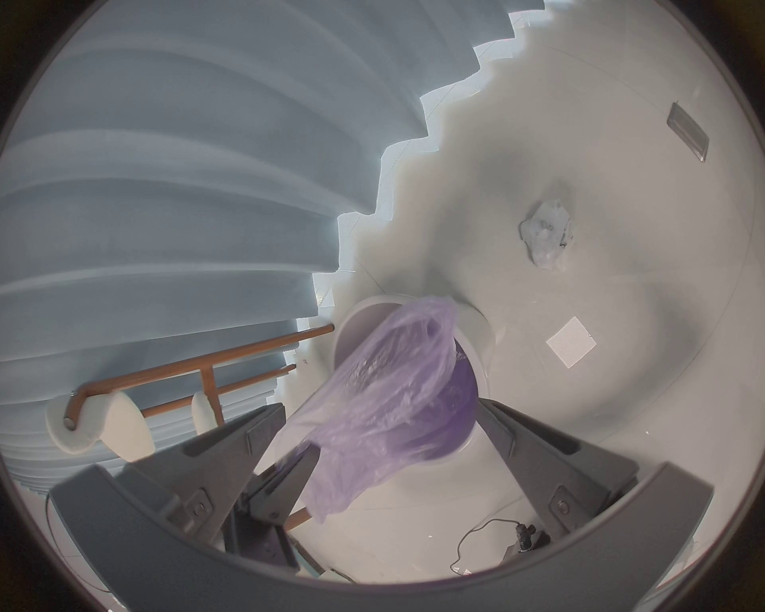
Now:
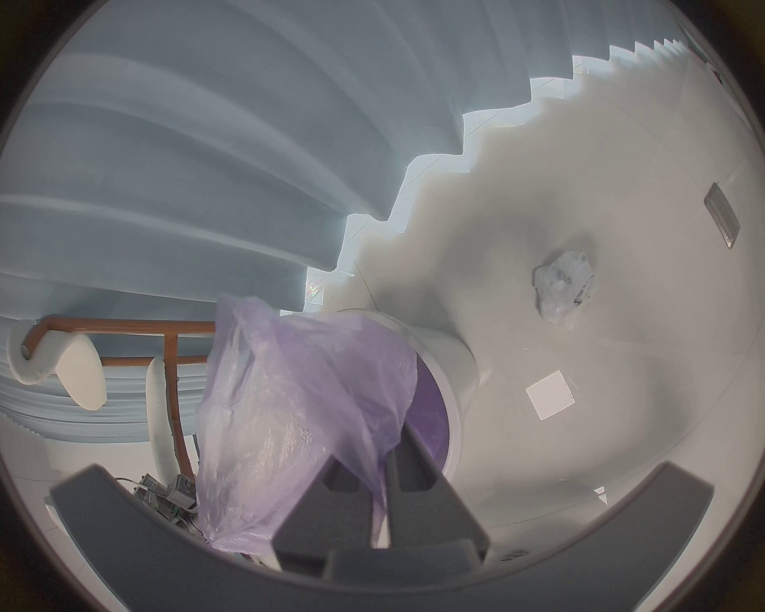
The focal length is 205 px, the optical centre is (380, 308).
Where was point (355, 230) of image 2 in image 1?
[348, 229]
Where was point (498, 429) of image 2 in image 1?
[522, 377]
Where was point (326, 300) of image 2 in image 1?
[337, 300]
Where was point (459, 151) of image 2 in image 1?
[424, 133]
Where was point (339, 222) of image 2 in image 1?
[331, 224]
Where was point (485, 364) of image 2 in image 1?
[496, 321]
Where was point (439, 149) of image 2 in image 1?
[405, 135]
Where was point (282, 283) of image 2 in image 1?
[293, 294]
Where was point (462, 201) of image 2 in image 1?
[439, 178]
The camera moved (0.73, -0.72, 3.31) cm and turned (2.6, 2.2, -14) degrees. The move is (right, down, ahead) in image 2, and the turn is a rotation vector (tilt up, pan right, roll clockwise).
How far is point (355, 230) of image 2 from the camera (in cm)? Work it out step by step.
In image 1: (348, 229)
Lens distortion: small
Corrected for the turn = (348, 229) rotated by (-2.6, -2.2, 14) degrees = (359, 233)
Parallax in x = 359 - 355 = 4 px, too small to triangulate
Depth by eye ≈ 54.4 cm
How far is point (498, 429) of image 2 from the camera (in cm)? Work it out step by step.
In image 1: (522, 377)
Lens distortion: too large to triangulate
Depth by eye ≈ 30.8 cm
